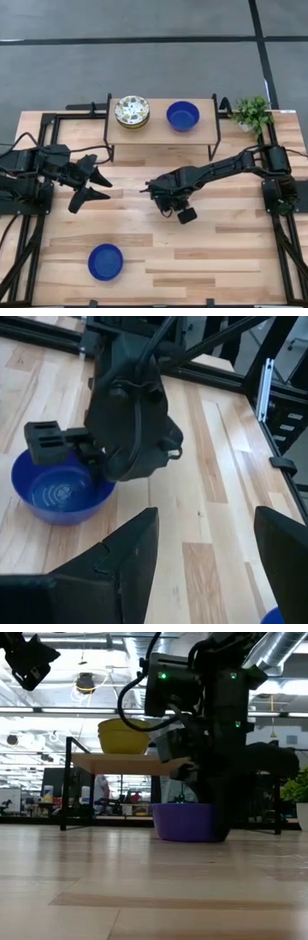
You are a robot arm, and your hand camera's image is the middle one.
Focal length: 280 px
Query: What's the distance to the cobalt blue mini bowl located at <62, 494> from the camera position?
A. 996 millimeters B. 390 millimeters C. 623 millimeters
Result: B. 390 millimeters
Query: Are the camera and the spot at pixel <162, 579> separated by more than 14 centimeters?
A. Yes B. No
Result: A. Yes
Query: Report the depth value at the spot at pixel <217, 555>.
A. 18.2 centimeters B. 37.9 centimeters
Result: B. 37.9 centimeters
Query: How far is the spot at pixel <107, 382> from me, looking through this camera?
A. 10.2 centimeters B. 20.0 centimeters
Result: B. 20.0 centimeters
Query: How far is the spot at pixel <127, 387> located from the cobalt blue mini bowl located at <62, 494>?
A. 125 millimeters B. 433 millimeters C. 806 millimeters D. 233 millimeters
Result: D. 233 millimeters
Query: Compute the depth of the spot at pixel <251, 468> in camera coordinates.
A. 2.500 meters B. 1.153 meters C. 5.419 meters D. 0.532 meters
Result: D. 0.532 meters
